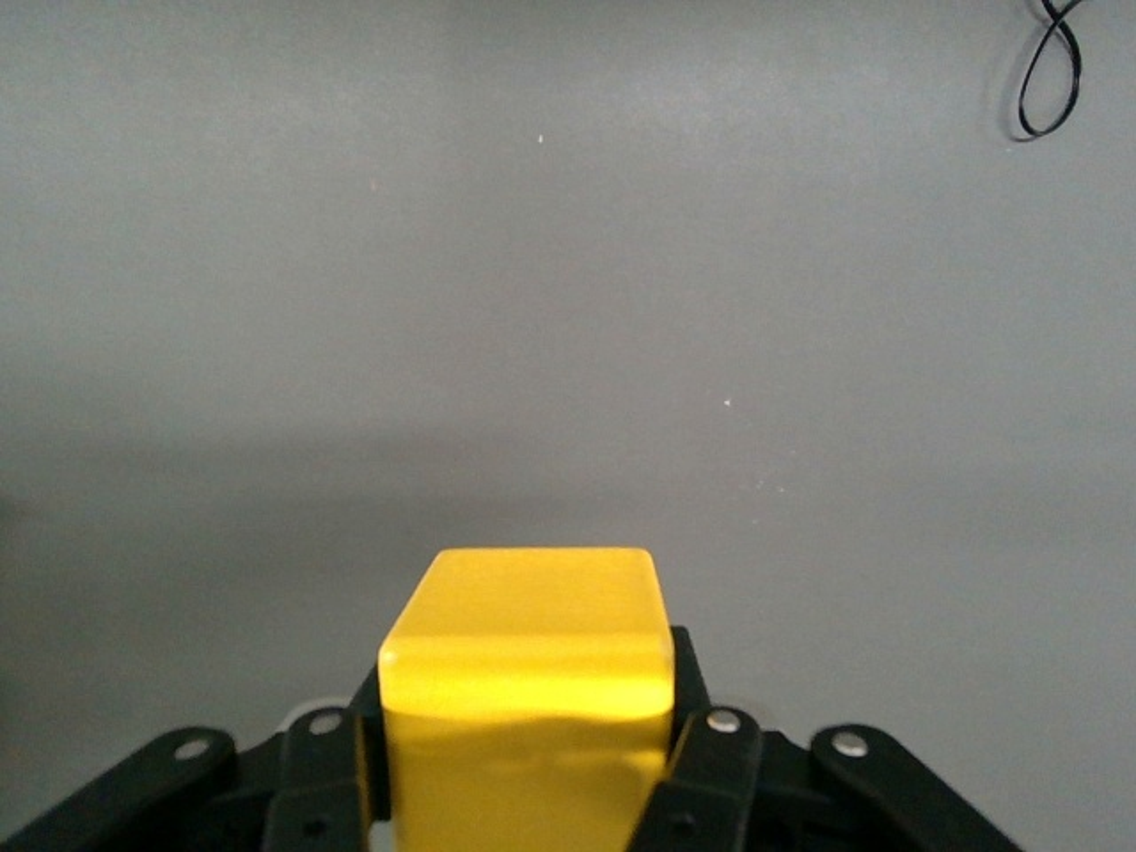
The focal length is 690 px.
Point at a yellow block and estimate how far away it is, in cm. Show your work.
Location: (526, 661)
Endpoints: (382, 700), (671, 700)
Span in the image = 671 − 382 = 289 px
Actual span ≈ 4.6 cm
Distance from the camera = focal length × actual span / span in the image = 690 × 4.6 / 289 = 11.0 cm
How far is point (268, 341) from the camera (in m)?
0.514
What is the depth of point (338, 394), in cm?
52.6
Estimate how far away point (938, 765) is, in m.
0.621
